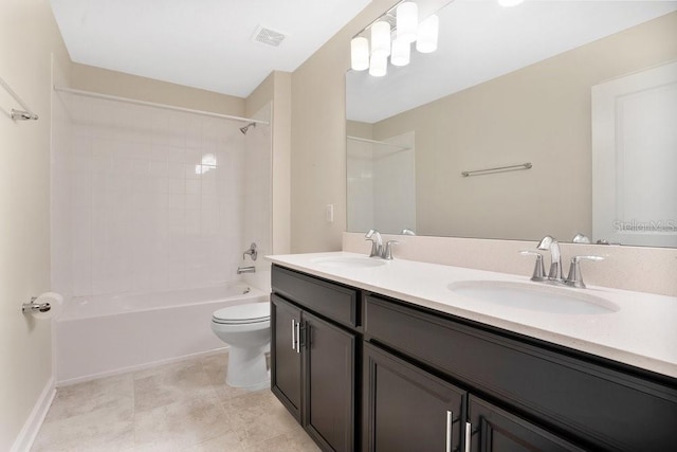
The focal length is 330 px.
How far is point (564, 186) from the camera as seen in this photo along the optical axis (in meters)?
1.12

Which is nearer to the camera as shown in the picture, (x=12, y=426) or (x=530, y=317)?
(x=530, y=317)

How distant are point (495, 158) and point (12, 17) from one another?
6.78ft

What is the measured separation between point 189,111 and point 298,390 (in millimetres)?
2287

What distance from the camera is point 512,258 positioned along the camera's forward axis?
48.5 inches

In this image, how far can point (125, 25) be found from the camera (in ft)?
6.96

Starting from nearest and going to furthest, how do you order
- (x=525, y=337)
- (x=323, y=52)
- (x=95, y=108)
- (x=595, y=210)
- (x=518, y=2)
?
(x=525, y=337)
(x=595, y=210)
(x=518, y=2)
(x=323, y=52)
(x=95, y=108)

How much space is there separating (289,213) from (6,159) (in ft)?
5.63

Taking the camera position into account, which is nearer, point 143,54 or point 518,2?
point 518,2

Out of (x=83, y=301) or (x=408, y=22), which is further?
(x=83, y=301)

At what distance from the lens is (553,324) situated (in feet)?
2.12

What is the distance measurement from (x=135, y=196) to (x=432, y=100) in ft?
8.71

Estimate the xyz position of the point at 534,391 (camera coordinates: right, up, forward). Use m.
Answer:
(0.39, -0.33, 0.65)

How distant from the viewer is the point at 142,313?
7.51ft

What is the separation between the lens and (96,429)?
162 centimetres

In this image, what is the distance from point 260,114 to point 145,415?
239 cm

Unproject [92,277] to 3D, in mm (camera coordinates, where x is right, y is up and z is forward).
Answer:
(-2055, -433, 2752)

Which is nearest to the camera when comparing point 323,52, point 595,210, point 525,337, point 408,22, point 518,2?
point 525,337

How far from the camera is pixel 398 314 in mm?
972

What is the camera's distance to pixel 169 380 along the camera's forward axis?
2117 millimetres

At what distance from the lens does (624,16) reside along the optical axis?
994 millimetres

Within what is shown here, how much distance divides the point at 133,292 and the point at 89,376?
89 centimetres

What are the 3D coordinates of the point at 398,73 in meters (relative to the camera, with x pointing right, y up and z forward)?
(0.32, 0.82, 1.78)
